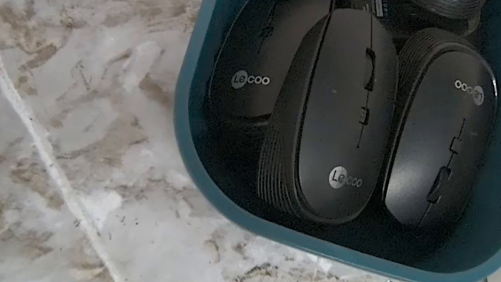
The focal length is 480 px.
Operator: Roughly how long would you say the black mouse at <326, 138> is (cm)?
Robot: 8.7
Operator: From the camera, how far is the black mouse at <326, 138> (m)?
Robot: 0.196
